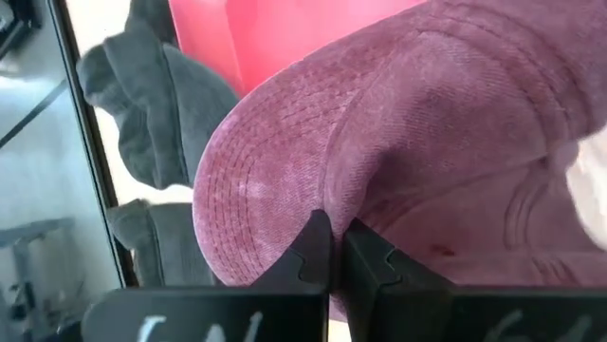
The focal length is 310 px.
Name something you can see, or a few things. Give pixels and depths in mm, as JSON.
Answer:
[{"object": "brim", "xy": [257, 180], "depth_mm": 132}, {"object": "crown", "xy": [446, 114], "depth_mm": 109}]

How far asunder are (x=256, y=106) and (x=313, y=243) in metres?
0.07

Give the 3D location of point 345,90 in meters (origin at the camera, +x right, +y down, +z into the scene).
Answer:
(0.015, -0.032, 0.119)

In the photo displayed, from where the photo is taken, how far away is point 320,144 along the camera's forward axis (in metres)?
0.12

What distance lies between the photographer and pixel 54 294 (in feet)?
8.53

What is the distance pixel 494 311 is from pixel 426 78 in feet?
0.29

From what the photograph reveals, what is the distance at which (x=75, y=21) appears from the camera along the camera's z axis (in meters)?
0.50

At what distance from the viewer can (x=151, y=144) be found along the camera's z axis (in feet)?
1.15

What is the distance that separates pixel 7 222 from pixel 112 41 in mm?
3721

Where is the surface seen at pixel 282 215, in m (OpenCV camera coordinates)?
(-0.010, 0.018, 0.133)

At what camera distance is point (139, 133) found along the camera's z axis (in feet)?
1.19

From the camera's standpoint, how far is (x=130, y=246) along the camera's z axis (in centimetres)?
38.3

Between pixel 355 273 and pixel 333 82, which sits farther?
pixel 333 82

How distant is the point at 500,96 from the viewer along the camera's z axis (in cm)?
10.7

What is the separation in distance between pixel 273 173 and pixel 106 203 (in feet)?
1.48

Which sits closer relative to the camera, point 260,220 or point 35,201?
point 260,220

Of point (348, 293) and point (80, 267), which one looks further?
point (80, 267)

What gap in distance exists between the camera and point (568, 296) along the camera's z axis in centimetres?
3.4
